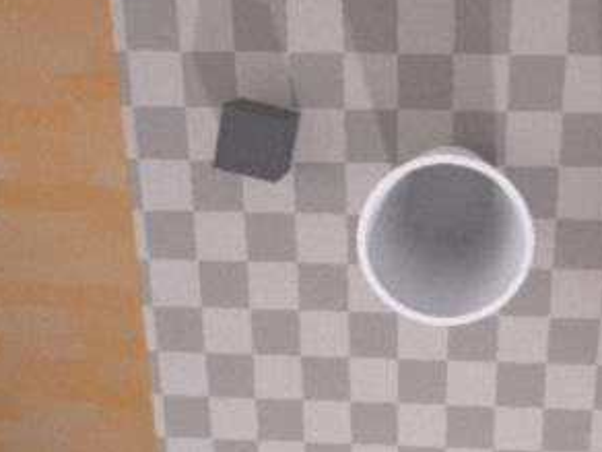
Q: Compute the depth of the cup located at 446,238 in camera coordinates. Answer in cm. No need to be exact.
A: 37
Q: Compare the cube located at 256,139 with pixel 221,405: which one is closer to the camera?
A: cube located at 256,139
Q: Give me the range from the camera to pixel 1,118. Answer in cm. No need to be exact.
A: 131
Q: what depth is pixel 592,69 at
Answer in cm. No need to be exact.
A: 34
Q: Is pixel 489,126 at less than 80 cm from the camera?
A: Yes.
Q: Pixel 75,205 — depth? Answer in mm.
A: 1327
